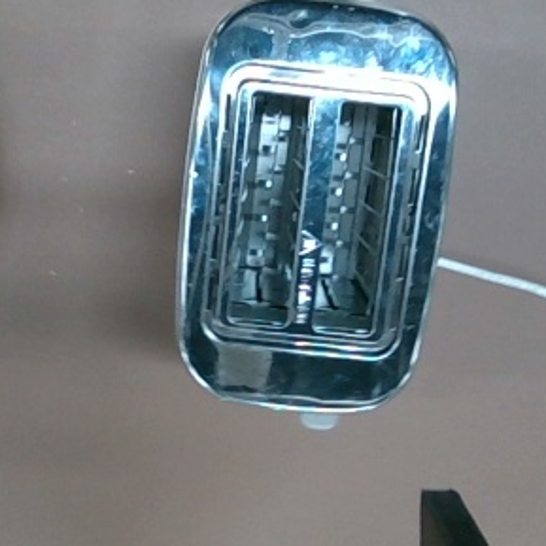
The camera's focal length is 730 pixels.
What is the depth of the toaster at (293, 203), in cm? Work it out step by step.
True size ≈ 15.2 cm
Edge pixels: (186, 190), (441, 221)
Apparent size = √((441 - 186)² + (221 - 190)²) = 257 px
Depth = focal length · true size / apparent size = 730 · 15.2 / 257 = 43.2 cm
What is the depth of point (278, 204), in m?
0.467
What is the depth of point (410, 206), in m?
0.433
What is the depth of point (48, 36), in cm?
59.0
